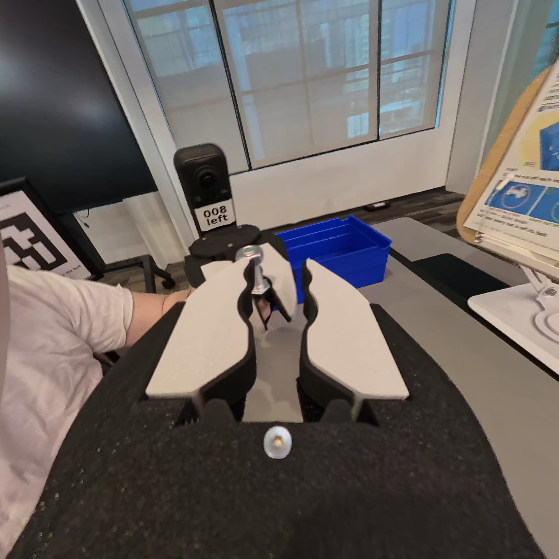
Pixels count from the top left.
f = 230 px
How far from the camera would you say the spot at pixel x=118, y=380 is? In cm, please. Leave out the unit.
6
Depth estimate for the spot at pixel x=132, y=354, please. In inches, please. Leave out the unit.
3
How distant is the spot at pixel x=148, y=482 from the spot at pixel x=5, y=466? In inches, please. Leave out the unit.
14
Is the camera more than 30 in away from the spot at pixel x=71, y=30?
Yes
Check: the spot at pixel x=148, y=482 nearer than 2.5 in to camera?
Yes
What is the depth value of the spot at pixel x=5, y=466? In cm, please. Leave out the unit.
24
